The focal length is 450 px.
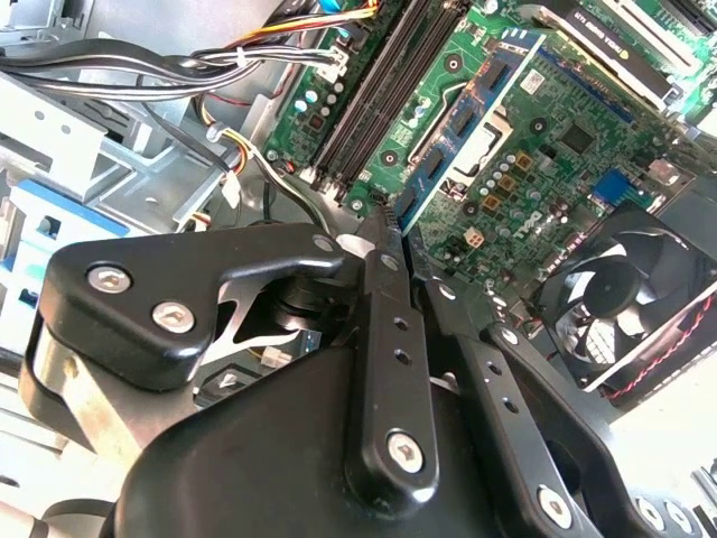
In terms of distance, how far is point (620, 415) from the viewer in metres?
0.235

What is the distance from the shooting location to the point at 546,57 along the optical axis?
0.936 feet

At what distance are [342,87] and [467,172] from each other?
106 millimetres

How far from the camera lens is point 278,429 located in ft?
0.224

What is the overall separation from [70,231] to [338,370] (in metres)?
0.153

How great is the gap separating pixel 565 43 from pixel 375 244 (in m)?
0.168

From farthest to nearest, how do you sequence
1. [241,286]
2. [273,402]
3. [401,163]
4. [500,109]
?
[401,163], [500,109], [241,286], [273,402]

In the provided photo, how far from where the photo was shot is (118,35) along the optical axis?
0.973ft

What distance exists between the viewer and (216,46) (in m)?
0.300

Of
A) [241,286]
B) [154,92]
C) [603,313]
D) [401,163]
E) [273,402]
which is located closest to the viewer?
[273,402]

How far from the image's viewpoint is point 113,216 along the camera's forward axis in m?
0.188

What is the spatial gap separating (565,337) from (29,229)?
0.958 ft

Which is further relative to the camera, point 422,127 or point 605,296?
point 422,127

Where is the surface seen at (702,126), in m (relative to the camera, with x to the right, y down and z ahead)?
(0.235, -0.095, 0.298)

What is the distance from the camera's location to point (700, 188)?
275 mm

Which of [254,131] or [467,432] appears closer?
[467,432]

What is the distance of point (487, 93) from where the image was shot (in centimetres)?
14.8

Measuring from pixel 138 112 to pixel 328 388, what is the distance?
0.241 metres

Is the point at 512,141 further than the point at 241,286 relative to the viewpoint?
Yes

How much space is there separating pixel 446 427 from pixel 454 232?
28.0 centimetres

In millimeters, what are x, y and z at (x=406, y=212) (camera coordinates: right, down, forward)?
(18, -20, 167)

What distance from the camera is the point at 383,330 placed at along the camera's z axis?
3.62 inches

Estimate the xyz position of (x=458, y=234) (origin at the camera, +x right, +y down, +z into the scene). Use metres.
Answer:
(0.080, -0.024, 0.351)
